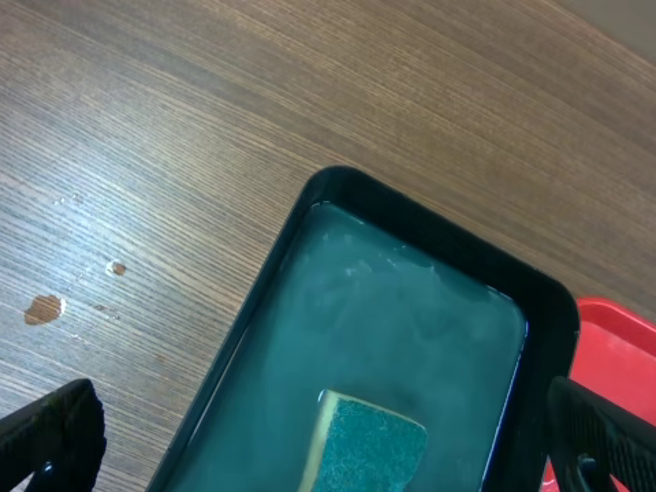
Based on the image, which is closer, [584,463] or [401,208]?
[584,463]

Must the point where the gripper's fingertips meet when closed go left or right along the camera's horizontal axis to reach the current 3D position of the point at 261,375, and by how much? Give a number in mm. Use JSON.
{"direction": "left", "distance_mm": 36}

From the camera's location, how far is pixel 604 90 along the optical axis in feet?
1.25

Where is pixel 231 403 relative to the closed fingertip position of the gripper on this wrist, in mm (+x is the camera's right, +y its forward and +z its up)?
(-51, 149, -53)

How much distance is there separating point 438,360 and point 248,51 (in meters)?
0.24

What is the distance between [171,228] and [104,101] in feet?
0.30

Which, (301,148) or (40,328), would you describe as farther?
(301,148)

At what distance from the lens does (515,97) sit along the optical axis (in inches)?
14.01

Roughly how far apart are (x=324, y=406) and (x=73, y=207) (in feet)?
0.60

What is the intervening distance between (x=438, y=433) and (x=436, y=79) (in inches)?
9.95

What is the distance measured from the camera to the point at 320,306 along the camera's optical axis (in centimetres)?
27.1

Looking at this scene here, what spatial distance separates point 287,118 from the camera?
0.30 meters

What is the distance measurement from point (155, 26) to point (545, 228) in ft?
1.02

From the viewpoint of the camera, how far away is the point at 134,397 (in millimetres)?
235

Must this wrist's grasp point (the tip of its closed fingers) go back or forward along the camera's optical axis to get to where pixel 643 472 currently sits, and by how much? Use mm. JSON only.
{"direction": "back", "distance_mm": 29}

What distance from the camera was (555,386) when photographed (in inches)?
3.65

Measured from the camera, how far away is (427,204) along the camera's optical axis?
1.018 feet

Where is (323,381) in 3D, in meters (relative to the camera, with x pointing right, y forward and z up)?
(-0.003, 0.260, -0.080)

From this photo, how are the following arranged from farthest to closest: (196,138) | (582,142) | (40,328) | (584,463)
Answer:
(582,142), (196,138), (40,328), (584,463)

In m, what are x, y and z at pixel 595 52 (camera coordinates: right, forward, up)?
(0.236, 0.391, 0.171)

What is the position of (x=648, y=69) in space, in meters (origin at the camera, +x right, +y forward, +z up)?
(0.292, 0.402, 0.161)

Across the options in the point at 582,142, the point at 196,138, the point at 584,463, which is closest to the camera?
the point at 584,463

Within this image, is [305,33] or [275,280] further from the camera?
[305,33]

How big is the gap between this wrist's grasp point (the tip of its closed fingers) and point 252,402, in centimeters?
16.6

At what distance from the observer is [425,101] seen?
333mm

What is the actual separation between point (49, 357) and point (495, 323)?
26.6cm

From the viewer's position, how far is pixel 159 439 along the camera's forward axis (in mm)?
233
